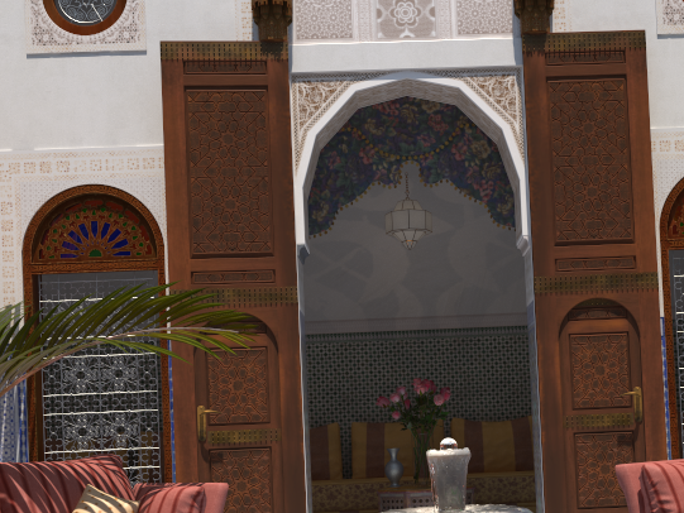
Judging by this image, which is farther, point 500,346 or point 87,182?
point 500,346

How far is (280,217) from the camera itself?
5154 mm

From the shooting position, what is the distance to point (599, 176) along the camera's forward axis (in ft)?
16.8

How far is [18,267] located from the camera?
17.2 feet

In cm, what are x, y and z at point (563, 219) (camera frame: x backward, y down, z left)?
(-510, -17, -102)

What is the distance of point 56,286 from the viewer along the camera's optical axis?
299 inches

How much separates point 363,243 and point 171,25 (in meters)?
2.51

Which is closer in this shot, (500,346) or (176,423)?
(176,423)

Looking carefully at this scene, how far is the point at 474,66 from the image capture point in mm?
5278

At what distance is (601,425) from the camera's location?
16.2 feet

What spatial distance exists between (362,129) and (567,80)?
1.02 m

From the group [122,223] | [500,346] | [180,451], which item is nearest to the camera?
[180,451]

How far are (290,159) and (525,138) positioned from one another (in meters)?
1.09

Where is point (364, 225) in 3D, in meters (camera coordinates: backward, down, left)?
(-7.55, -0.20, -0.16)

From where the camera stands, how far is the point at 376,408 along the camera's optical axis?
7.34m

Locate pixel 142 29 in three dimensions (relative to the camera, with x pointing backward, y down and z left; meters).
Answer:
(-5.40, -1.03, 0.91)

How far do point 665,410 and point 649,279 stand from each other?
23.9 inches

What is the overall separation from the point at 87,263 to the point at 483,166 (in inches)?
76.3

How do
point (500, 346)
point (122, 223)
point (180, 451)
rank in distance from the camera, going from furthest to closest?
point (500, 346), point (122, 223), point (180, 451)

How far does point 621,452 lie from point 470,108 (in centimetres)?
178

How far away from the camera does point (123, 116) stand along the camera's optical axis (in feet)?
17.5

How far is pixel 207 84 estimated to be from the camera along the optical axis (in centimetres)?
525
